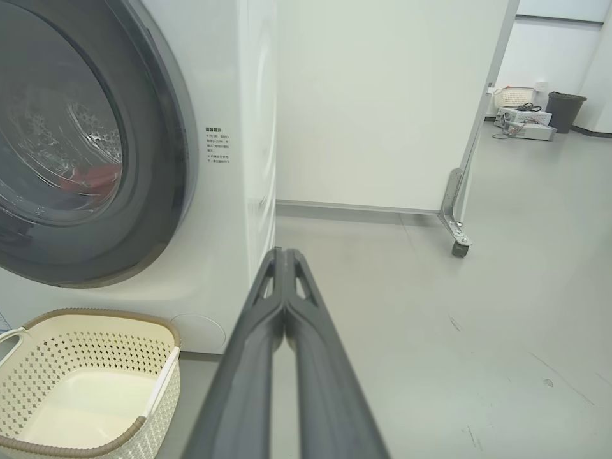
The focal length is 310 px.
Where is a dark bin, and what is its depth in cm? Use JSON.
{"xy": [565, 105], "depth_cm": 307.2}
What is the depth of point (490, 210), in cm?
134.3
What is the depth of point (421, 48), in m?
0.87
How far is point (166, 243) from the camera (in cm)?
43.0
